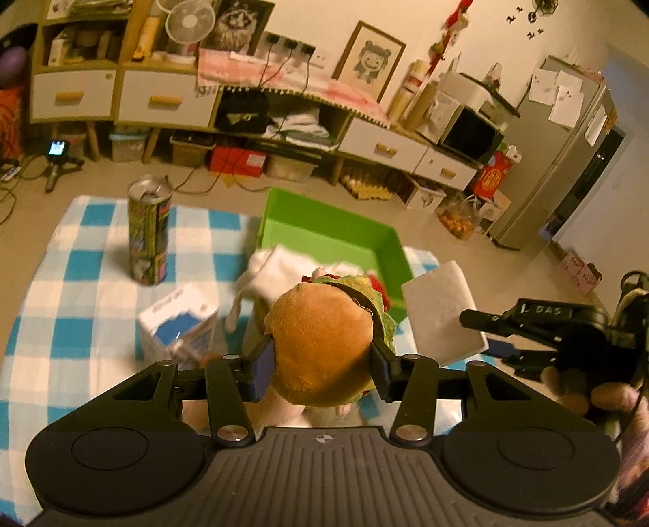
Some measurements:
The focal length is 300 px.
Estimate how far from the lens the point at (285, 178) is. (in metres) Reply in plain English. Somewhere near 1.30 m.
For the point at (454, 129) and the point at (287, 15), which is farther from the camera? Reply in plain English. It's the point at (454, 129).
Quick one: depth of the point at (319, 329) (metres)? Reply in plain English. Close to 0.13 m.
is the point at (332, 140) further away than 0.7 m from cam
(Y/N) Y
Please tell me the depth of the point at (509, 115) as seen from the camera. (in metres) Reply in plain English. It's roughly 1.29 m from the lens.
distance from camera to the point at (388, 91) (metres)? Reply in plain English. It's roughly 1.35 m from the lens.
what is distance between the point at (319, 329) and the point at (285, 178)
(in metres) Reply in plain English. 1.27 m or so.
